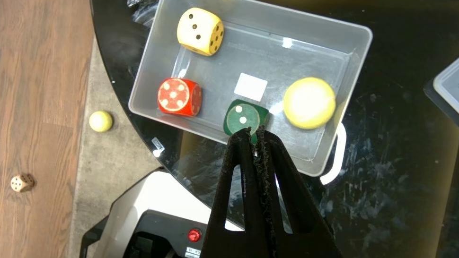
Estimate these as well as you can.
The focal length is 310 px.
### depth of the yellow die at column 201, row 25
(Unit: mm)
396

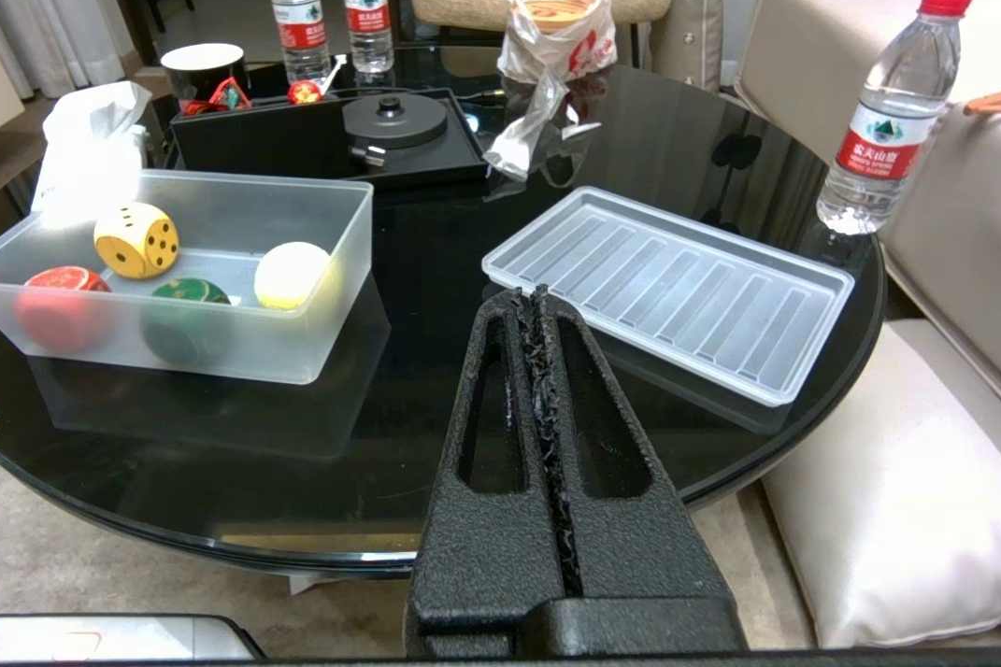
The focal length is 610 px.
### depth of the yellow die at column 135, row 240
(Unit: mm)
496

